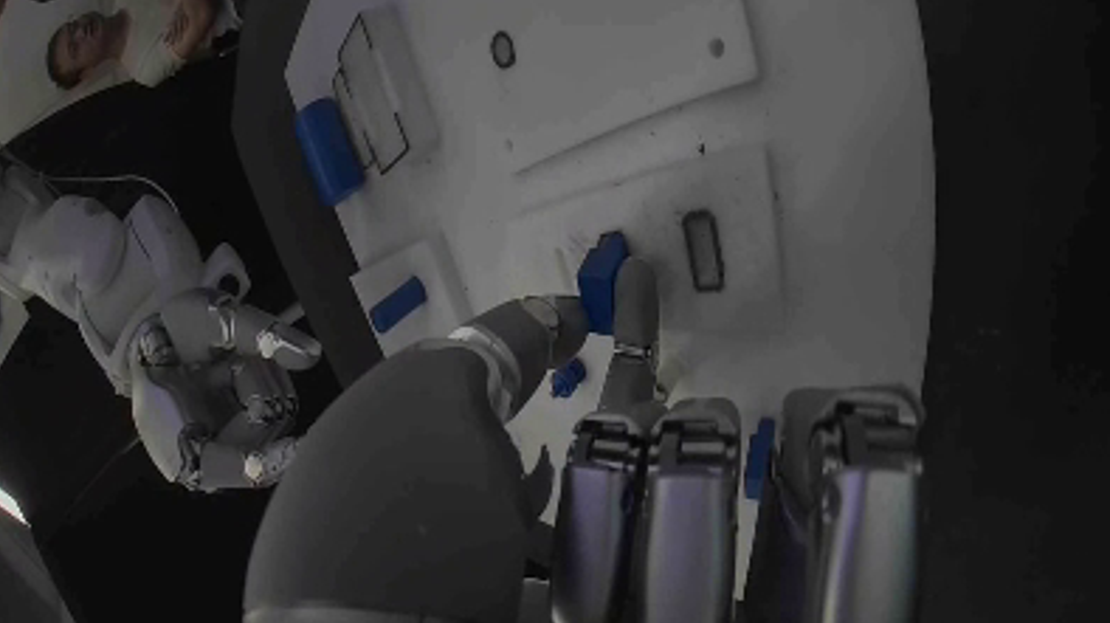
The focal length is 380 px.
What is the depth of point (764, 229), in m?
0.106
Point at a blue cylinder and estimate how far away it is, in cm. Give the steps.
Position in the image: (322, 139)
Edge pixels: (309, 106), (346, 195)
Size in pixels = sqrt((346 - 309)^2 + (195 - 106)^2) = 96 px
Real size: about 5.9 cm
Depth = focal length * real size / size in pixels = 380 * 5.9 / 96 = 23.4 cm
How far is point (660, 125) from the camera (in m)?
0.120
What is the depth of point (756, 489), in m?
0.129
